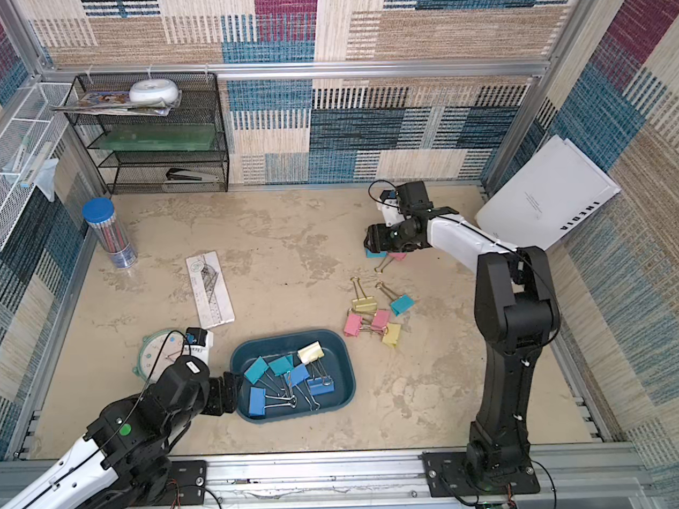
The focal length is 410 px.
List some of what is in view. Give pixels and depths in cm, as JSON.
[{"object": "green round alarm clock", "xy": [157, 348], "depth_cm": 89.2}, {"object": "packaged ruler card", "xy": [215, 308], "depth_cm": 97.2}, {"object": "teal plastic storage box", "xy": [281, 375], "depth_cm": 85.5}, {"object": "blue-lid pencil tube", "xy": [100, 213], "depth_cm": 91.5}, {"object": "green tray on shelf", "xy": [189, 136], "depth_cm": 107.9}, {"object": "black wire shelf rack", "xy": [140, 130], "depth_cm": 106.6}]
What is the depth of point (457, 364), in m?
0.886
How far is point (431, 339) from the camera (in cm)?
92.1
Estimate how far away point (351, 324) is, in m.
0.933
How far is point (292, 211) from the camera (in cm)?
117.4
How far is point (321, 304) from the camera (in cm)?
98.8
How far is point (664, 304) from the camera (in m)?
0.708
